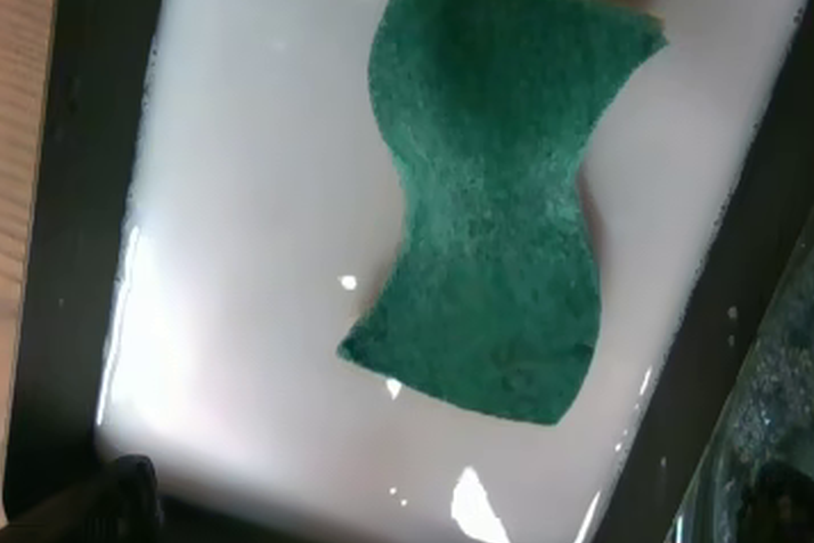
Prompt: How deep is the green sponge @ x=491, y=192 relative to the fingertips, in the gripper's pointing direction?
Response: Approximately 4.2 inches.

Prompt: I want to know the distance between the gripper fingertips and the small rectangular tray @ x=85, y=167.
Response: The fingertips are 6.1 inches from the small rectangular tray @ x=85, y=167.

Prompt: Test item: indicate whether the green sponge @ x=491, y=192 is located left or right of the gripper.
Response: Right for the green sponge @ x=491, y=192.

